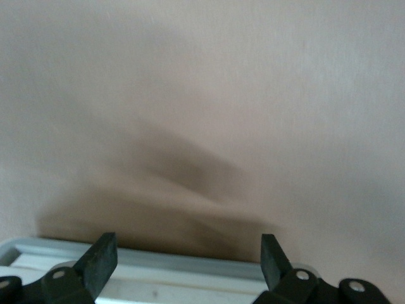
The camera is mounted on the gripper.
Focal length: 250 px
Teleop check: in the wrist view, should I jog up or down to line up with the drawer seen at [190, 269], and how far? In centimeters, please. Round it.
4 cm down.

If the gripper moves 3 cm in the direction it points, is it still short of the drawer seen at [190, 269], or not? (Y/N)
Y.

